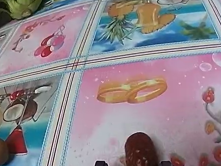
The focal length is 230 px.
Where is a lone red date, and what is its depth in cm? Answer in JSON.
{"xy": [140, 160], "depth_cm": 12.1}
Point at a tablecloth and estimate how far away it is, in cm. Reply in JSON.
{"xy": [162, 35], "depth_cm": 21.0}
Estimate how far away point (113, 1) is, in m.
0.286
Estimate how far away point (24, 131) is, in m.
0.173
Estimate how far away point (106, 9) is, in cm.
27.3
